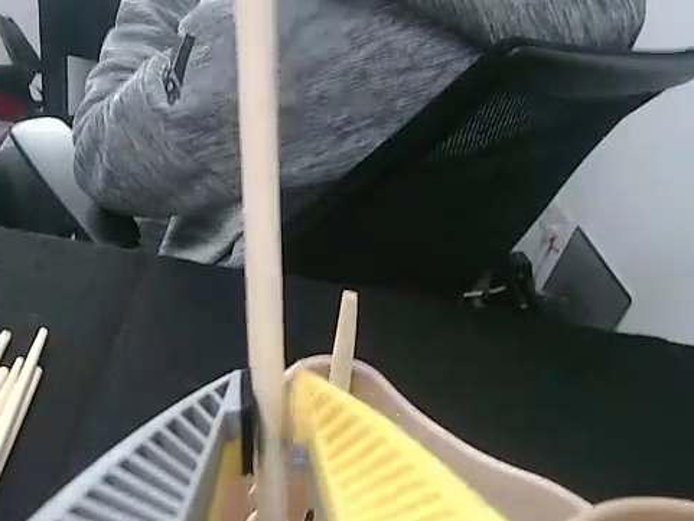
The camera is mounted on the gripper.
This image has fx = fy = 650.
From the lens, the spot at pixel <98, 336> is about 37.9 cm away.
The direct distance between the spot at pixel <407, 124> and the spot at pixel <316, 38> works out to 9.2 cm.
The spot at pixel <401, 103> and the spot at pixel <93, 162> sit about 27.1 cm from each other.
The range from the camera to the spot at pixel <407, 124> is 49.8 cm.
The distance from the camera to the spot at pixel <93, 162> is 55.7 cm.
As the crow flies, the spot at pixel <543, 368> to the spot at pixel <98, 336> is 29.3 cm.
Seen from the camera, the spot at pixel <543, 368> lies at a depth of 46.0 cm.
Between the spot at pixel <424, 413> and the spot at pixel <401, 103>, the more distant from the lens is the spot at pixel <401, 103>.
